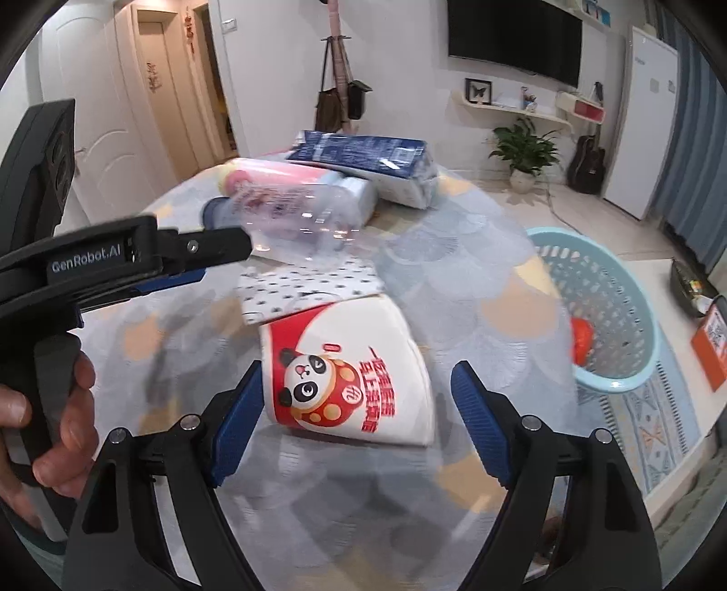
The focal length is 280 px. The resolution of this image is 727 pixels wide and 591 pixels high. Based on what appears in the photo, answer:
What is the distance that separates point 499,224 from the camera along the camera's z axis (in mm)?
227

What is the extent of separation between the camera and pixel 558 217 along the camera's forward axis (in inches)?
58.69

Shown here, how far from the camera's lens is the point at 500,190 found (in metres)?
1.704

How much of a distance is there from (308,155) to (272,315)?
154 mm

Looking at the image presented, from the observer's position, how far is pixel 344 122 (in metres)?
1.269

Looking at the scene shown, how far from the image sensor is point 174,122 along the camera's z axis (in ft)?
6.790

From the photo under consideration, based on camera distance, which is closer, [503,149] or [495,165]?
[503,149]

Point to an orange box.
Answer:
(714, 336)

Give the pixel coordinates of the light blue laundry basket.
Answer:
(613, 309)

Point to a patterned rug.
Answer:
[644,418]

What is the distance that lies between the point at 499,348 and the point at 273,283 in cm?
14.0

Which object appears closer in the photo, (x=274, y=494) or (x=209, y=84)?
(x=274, y=494)

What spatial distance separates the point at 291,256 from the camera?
190mm

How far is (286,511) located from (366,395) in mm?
75

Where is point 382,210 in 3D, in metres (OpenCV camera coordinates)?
(0.018, -0.080, 0.254)

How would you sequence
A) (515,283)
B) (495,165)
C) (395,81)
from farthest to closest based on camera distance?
(495,165)
(395,81)
(515,283)

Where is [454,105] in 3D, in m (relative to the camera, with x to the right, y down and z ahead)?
(0.576, -1.212, 1.417)

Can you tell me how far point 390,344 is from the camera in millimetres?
131

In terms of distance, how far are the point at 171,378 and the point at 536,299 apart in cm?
26.0

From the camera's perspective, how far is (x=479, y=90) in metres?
1.312
